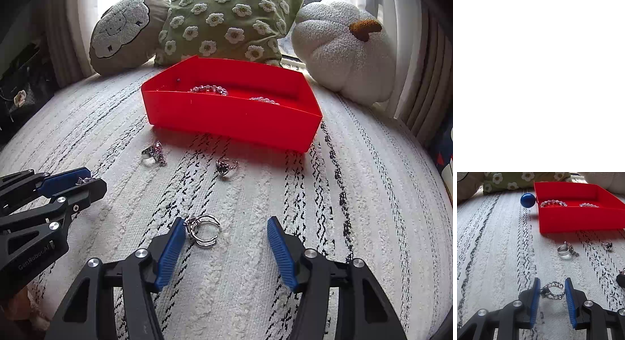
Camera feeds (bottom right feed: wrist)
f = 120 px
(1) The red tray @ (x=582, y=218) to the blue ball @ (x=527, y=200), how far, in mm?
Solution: 119 mm
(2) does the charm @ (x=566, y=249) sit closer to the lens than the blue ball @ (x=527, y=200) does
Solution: yes
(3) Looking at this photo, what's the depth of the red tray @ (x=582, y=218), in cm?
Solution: 18.7 cm
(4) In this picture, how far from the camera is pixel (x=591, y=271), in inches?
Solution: 6.0 in
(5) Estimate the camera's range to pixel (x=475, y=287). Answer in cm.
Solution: 14.2 cm
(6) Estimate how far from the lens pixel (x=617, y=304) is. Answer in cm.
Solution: 11.5 cm
